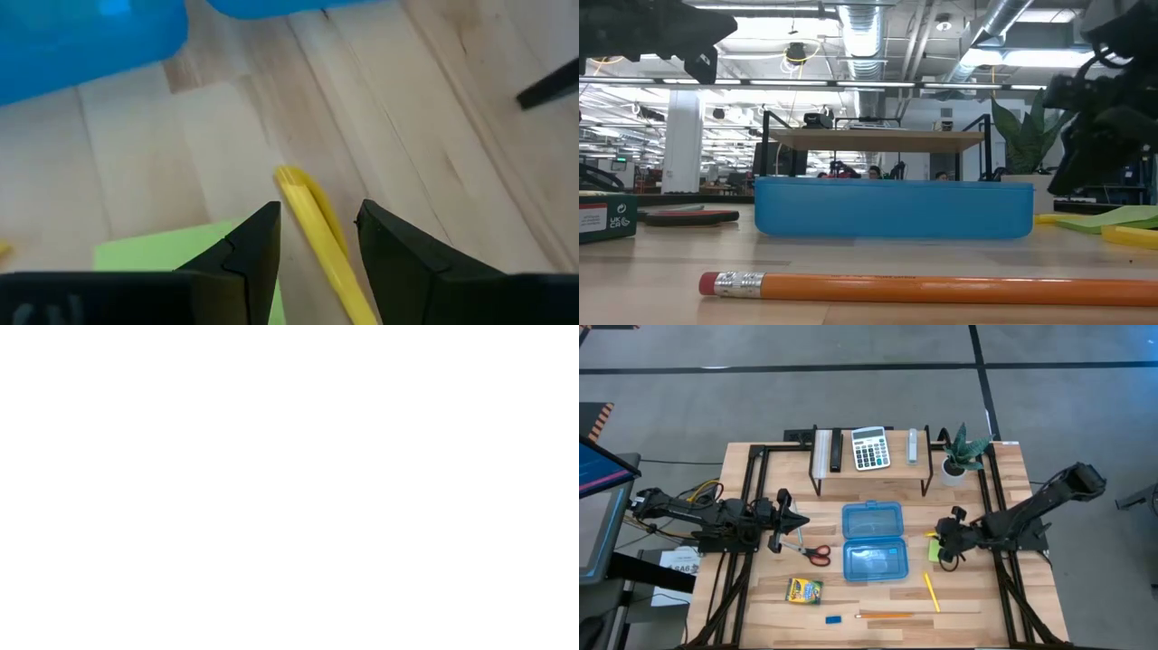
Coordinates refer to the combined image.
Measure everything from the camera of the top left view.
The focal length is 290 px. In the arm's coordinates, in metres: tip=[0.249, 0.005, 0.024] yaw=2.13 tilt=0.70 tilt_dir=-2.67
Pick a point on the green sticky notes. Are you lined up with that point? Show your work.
Green sticky notes: at (173, 248)
Where the gripper would land if lowered straight down: (311, 223)
Error right in the picture ≈ -0.063 m
Error up in the picture ≈ -0.012 m
Picture right, in the arm's axes = (cos(yaw), sin(yaw)) = (cos(2.13), sin(2.13)) = (-0.531, 0.848)
Picture up, in the arm's axes = (-sin(yaw), cos(yaw)) = (-0.848, -0.531)
Move = error right * picture right + error up * picture up = -0.063 * (-0.531, 0.848) + (-0.012) * (-0.848, -0.531) = (0.044, -0.047) m
Goal = tip + move = (0.249, 0.005) + (0.044, -0.047) = (0.293, -0.042) m
Distance to move = sqrt(0.044^2 + (-0.047)^2) = 0.064 m
Lined up (within 0.02 m)? 0.064 >= 0.02, so no
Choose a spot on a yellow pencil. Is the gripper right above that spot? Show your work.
Yellow pencil: at (317, 227)
Where the gripper would land if lowered straight down: (311, 223)
Error right in the picture ≈ 0.003 m
Error up in the picture ≈ -0.002 m
Picture right, in the arm's axes = (cos(yaw), sin(yaw)) = (cos(2.13), sin(2.13)) = (-0.531, 0.848)
Picture up, in the arm's axes = (-sin(yaw), cos(yaw)) = (-0.848, -0.531)
Move = error right * picture right + error up * picture up = 0.003 * (-0.531, 0.848) + (-0.002) * (-0.848, -0.531) = (0.000, 0.004) m
Goal = tip + move = (0.249, 0.005) + (0.000, 0.004) = (0.249, 0.009) m
Distance to move = sqrt(0.000^2 + 0.004^2) = 0.004 m
Lined up (within 0.02 m)? 0.004 < 0.02, so yes
